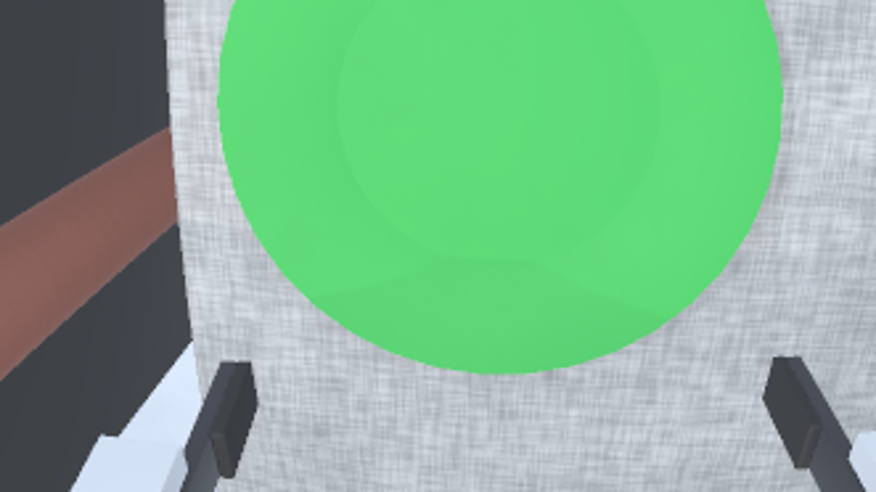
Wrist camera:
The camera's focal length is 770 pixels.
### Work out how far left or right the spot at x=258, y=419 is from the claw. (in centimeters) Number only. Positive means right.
-12.3

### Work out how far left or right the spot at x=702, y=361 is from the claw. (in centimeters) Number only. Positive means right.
+11.5

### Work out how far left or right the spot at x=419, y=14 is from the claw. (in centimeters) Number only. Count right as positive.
-2.8

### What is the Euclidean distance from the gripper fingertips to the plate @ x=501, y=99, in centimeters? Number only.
22.0

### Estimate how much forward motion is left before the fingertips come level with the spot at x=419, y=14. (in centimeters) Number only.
22.6

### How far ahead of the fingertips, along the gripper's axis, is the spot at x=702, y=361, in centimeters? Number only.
20.1

